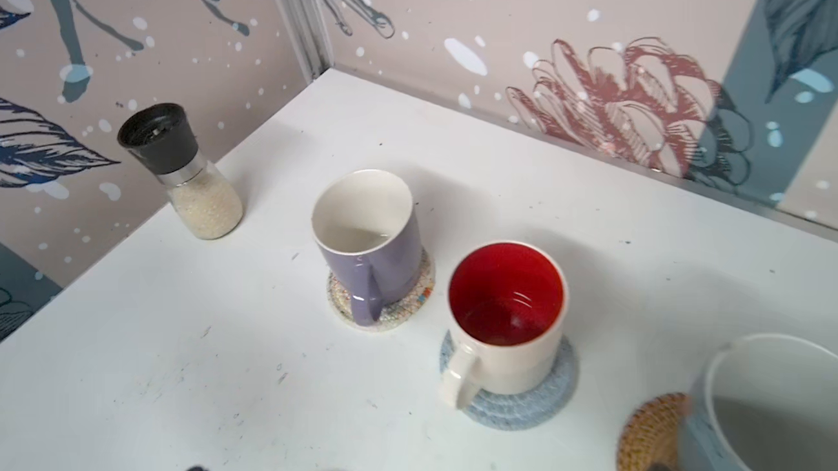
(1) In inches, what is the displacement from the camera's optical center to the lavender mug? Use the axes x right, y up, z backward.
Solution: -1.9, 0.7, -16.2
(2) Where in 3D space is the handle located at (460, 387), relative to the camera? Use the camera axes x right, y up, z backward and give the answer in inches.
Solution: 0.9, -3.6, -11.4
